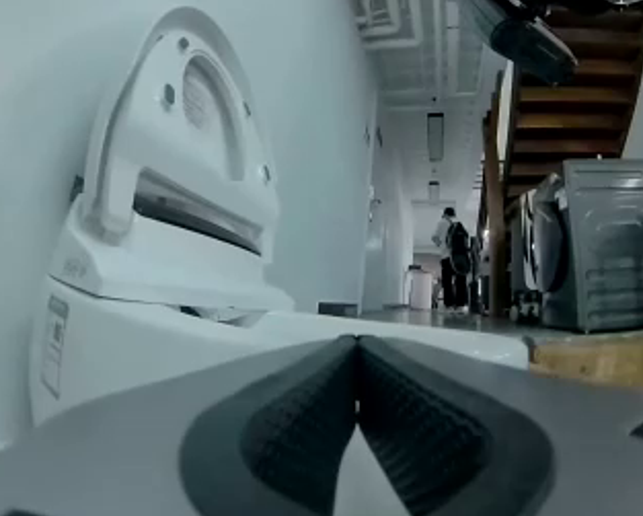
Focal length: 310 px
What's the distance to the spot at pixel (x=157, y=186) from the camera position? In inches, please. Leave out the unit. 15.6
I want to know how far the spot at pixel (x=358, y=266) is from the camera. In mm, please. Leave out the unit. 2449
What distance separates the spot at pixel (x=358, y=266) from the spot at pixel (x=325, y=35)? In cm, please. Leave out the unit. 166.8
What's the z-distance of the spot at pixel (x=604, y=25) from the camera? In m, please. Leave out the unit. 1.528
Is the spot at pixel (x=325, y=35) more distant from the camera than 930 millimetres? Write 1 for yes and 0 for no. 1
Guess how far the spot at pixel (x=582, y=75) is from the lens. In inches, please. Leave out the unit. 73.0
